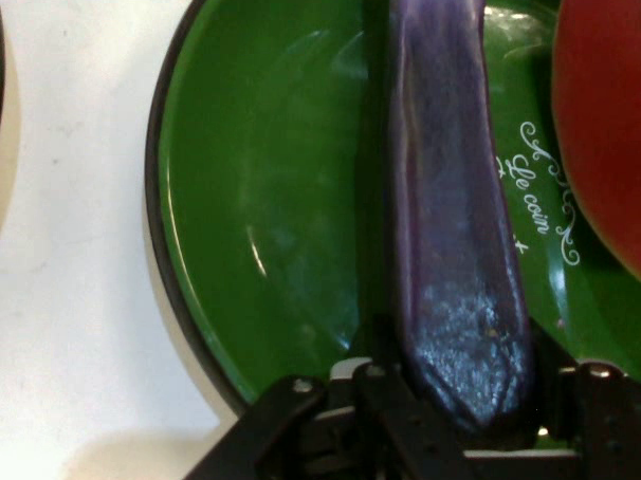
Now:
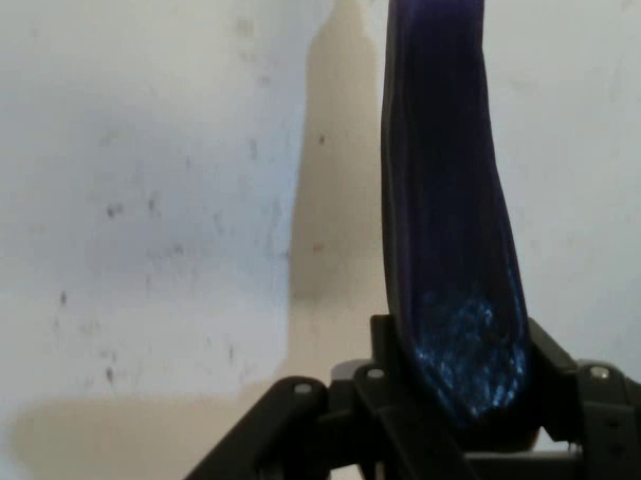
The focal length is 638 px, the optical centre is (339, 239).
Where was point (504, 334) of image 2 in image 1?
moved
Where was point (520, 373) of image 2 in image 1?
moved
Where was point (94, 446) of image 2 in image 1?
out of view
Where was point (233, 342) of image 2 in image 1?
out of view
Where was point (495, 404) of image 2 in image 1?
moved
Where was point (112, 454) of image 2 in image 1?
out of view
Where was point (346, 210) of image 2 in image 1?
out of view
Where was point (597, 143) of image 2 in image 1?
out of view
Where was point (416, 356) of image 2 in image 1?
moved
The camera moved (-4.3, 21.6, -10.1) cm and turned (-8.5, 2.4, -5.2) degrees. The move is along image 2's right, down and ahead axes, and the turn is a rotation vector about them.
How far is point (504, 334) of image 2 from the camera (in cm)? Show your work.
Same point in image 1: it moved, so can't triangulate
Depth by eye ≈ 15.1 cm
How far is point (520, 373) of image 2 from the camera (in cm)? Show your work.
Same point in image 1: it moved, so can't triangulate
Depth by eye ≈ 14.9 cm
